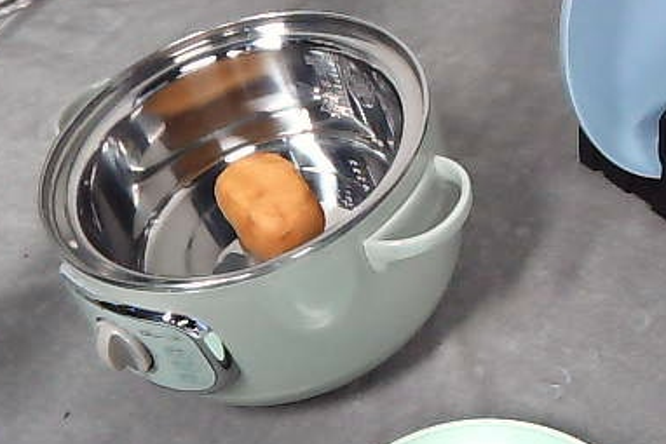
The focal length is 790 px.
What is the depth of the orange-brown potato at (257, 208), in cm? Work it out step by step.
Physical span ≈ 5.3 cm
Edges: (232, 224), (304, 181)
Span in the image = √((304 − 232)² + (224 − 181)²) = 84 px
Depth = focal length × physical span ÷ span in the image = 790 × 5.3 ÷ 84 = 49.8 cm
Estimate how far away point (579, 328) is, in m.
0.493
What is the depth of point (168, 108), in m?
0.520
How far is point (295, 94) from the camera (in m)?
0.531
